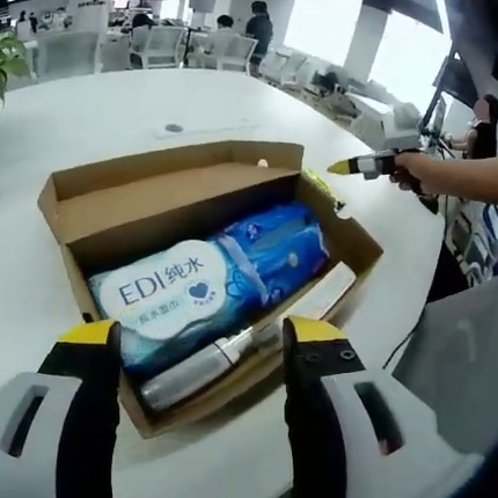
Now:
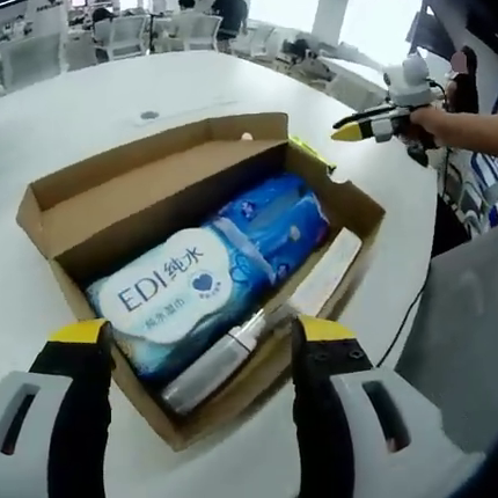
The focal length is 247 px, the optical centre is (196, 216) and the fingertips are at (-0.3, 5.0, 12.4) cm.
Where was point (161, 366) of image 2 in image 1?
[147, 360]
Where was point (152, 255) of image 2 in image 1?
[156, 258]
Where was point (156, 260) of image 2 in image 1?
[159, 263]
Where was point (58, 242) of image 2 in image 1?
[71, 231]
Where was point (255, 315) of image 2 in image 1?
[243, 331]
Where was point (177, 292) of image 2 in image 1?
[173, 295]
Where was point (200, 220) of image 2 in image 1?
[207, 234]
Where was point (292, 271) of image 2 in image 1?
[286, 296]
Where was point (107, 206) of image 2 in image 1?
[121, 207]
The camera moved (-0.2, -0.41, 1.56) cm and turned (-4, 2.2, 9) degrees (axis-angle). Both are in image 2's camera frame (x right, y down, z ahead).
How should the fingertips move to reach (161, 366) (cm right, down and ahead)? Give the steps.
Same point in image 1: (147, 360)
Lens distortion: large, but it has little effect on this depth
Without the rotation = (147, 360) rotated by (4, -2.2, -9) degrees = (160, 345)
Shift in y = 345 - 366 = -21 px
Pixels from centre = 345 - 216 = 129 px
Depth = (focal length * move down - pixels from centre * move ahead) / shift = (247 * (-0.41) - 129 * 1.56) / (-21) = (-101.27 - 201.24) / (-21) = -302.51 / (-21) = 14.4 cm
Right of the camera ~ -2.4 cm
Down from the camera ~ 10.2 cm
Offset = (right, down, depth) - fingertips = (-2.4, 10.2, 14.4) - (-0.3, 5.0, 12.4) = (-2.1, 5.2, 2.0) cm
Between the fingers? no
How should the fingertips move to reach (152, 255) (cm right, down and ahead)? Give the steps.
Same point in image 1: (156, 258)
Lens distortion: small
Without the rotation = (156, 258) rotated by (4, -2.2, -9) degrees = (152, 247)
Shift in y = 247 - 255 = -8 px, too small to triangulate
Depth ~ 19.7 cm
Right of the camera = (x - centre x) * depth / focal length = (152 - 196) * 19.7 / 247 = -3.5 cm
Down from the camera = (y - centre y) * depth / focal length = (255 - 216) * 19.7 / 247 = 3.1 cm
Offset = (right, down, depth) - fingertips = (-3.5, 3.1, 19.7) - (-0.3, 5.0, 12.4) = (-3.2, -1.9, 7.3) cm
Between the fingers? no
